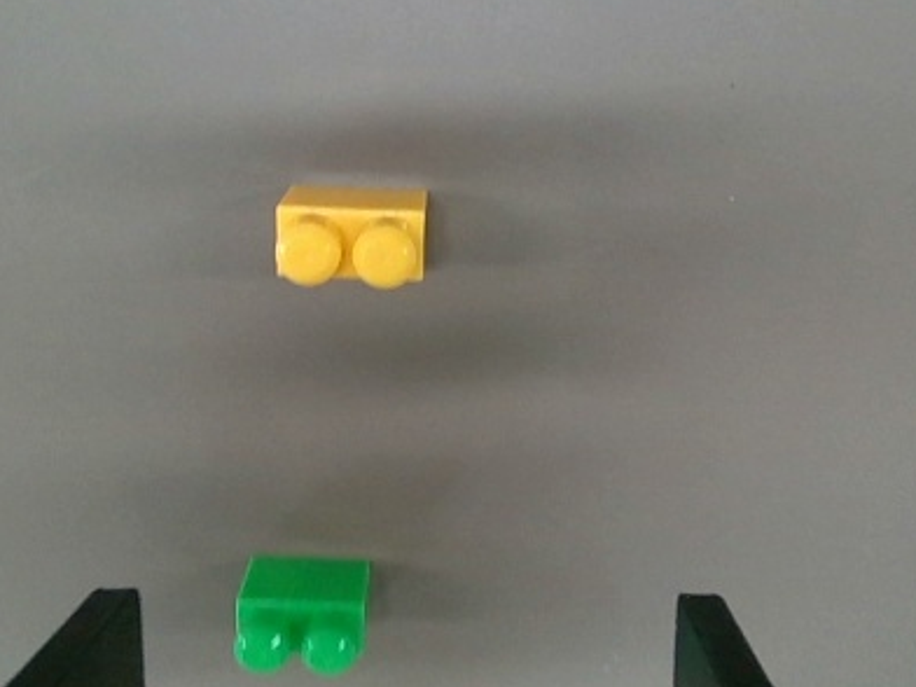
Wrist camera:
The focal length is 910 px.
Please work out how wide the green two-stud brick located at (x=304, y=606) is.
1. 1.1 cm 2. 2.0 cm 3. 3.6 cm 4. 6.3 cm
4
